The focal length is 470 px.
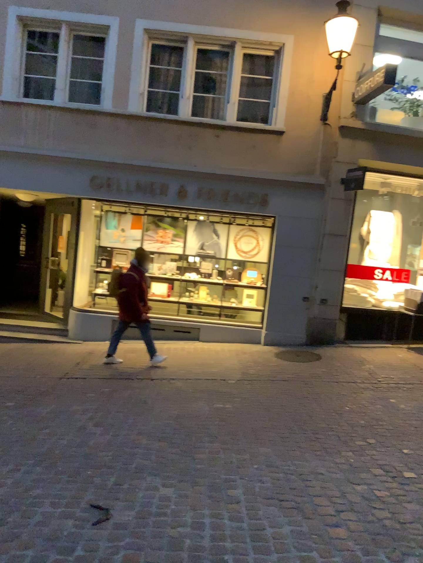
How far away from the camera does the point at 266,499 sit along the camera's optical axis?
9.30 feet

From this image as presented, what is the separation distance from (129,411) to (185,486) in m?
1.66

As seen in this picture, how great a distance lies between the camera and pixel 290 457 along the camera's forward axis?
350 cm

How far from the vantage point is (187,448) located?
3.63 metres

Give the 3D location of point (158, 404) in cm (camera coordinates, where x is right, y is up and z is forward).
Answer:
(-53, -132, 479)

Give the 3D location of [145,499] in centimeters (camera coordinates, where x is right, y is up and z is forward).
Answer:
(-39, -134, 279)

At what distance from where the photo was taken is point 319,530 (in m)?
2.52

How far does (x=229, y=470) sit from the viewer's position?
127 inches

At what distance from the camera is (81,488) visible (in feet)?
9.56

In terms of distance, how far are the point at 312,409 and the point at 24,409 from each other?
2839 mm

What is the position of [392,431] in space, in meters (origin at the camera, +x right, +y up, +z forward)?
(1.60, -1.37, 4.12)

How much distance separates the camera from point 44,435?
3.81 m

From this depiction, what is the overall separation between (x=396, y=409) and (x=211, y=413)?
6.24ft

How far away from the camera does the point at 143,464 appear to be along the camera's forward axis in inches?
130

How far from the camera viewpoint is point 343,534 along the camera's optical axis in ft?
8.15
